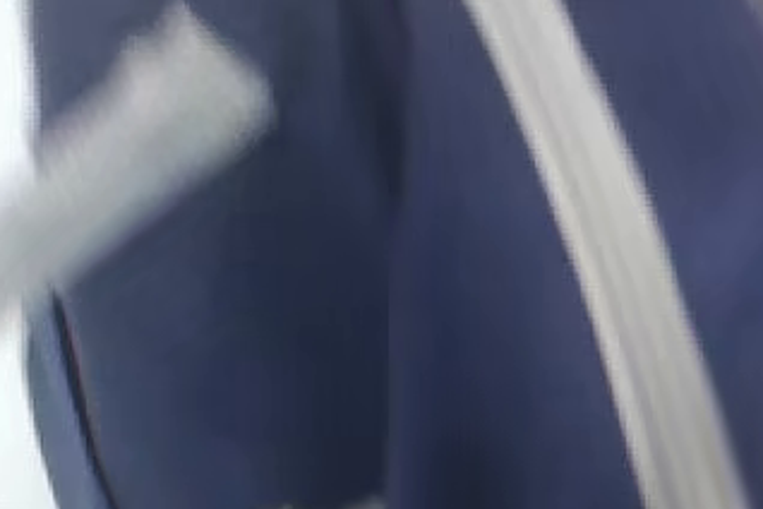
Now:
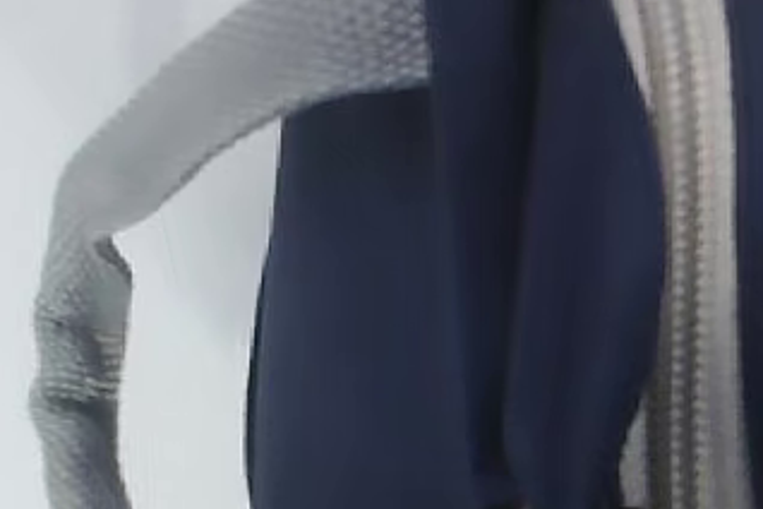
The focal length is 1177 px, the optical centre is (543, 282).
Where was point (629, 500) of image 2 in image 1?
moved
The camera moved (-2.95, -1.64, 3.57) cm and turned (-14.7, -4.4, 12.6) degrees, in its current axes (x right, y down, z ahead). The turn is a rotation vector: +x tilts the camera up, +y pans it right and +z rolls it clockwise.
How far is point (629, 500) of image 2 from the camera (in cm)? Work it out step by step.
In image 1: it moved, so can't triangulate
Depth by eye: about 11.4 cm
